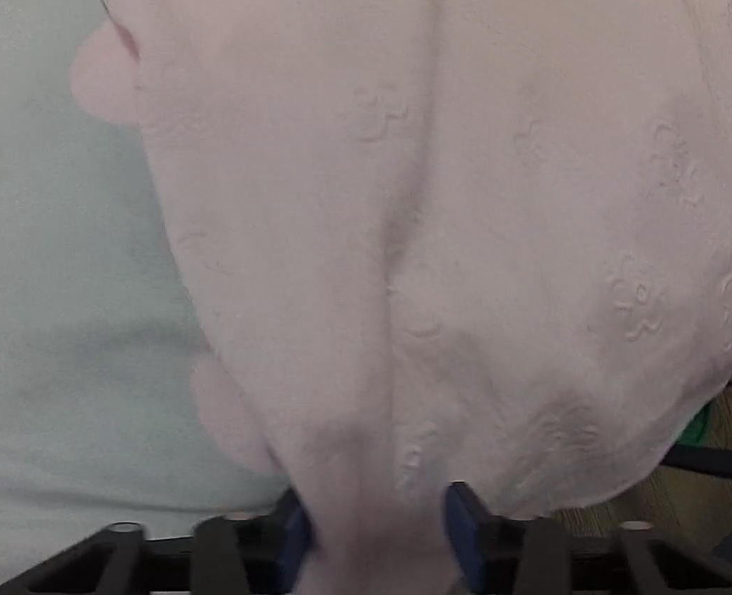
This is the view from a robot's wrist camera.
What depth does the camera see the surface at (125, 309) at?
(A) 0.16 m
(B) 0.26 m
A
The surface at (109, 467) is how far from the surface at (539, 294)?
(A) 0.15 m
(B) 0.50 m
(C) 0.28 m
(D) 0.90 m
A
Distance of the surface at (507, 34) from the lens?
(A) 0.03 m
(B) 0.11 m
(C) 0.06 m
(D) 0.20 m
D
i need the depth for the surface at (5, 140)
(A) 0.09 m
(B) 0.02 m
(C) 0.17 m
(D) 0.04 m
C
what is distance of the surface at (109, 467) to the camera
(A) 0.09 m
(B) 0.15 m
B
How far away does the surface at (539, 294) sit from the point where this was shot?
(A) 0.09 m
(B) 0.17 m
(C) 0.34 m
B
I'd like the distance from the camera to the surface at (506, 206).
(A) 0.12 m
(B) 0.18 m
B
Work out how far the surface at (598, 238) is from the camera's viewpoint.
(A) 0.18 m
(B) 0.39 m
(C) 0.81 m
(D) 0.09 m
A
